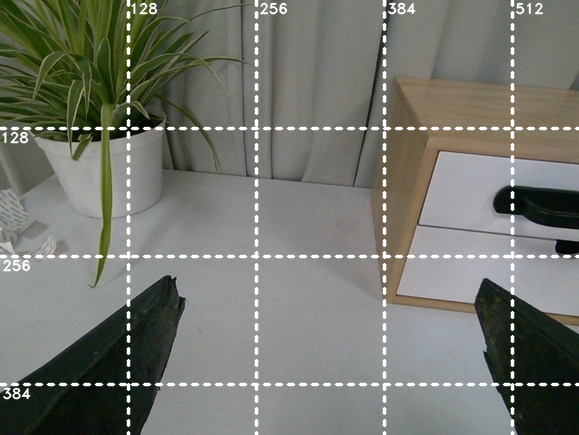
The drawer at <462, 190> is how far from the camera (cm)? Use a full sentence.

The range from the camera to the drawer at <462, 190> is 34.4 centimetres.

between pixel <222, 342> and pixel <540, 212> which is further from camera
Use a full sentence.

Of pixel <222, 342> and pixel <540, 212>, the camera is farther from pixel <222, 342>.

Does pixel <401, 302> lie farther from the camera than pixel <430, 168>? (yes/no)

yes

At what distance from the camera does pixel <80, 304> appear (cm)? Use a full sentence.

The image puts pixel <80, 304> at a depth of 41.9 centimetres.

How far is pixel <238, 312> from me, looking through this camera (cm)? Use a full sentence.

The camera's distance to pixel <238, 312> comes out to 42.3 centimetres.

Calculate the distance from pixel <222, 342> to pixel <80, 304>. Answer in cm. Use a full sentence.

Measured point to point, pixel <222, 342> and pixel <80, 304> are 17.9 centimetres apart.

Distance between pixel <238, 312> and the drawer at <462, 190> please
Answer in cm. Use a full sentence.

From pixel <238, 312> to the drawer at <462, 190> it is 27.4 centimetres.

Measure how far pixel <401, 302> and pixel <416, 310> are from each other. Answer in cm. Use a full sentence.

The direct distance between pixel <401, 302> and pixel <416, 310> works out to 1.9 centimetres.

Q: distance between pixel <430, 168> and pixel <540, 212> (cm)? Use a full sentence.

The vector from pixel <430, 168> to pixel <540, 212> has a length of 10.1 centimetres.

